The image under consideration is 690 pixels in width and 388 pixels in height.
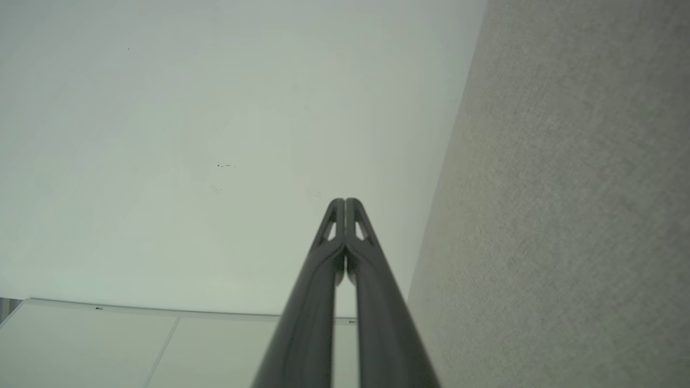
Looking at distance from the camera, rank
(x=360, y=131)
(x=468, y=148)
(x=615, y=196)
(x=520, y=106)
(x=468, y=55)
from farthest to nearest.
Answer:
(x=360, y=131) → (x=468, y=55) → (x=468, y=148) → (x=520, y=106) → (x=615, y=196)

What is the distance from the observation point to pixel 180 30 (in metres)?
0.507

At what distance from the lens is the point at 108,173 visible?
696 millimetres

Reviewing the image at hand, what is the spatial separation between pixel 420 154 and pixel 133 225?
2.784 ft

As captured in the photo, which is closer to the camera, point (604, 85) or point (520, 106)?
point (604, 85)

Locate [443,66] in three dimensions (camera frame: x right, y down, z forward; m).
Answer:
(0.204, -0.255, 0.534)

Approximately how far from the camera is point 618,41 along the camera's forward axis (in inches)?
4.81

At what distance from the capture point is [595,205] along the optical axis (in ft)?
0.451

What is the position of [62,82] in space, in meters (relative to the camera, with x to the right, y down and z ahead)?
(-0.638, -0.246, 0.560)

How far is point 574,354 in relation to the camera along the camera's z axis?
0.488 feet

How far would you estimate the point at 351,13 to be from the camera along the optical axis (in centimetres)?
48.4

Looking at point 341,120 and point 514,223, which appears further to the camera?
point 341,120

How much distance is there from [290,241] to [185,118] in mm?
448

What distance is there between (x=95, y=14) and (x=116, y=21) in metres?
0.044

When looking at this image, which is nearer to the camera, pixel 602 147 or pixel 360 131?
pixel 602 147

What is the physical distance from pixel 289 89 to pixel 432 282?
47.1 centimetres

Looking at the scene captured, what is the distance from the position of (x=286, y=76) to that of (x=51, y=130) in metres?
0.605

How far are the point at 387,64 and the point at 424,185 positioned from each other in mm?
315

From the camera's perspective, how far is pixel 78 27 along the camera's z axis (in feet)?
1.647

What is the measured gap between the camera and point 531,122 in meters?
0.185

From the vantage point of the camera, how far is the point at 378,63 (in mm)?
535

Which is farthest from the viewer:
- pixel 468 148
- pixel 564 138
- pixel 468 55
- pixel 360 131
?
pixel 360 131

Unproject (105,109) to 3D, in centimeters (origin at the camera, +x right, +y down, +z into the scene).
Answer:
(-56.4, -19.4, 60.3)
